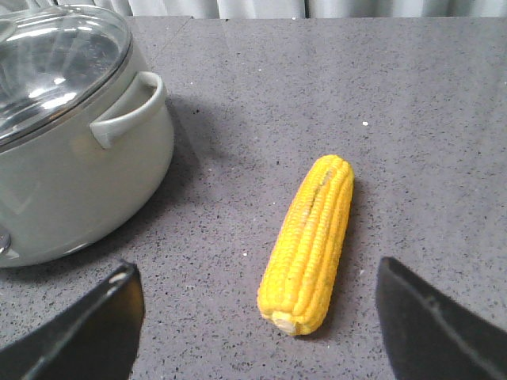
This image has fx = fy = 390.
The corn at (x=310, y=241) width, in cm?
approx. 4.8 centimetres
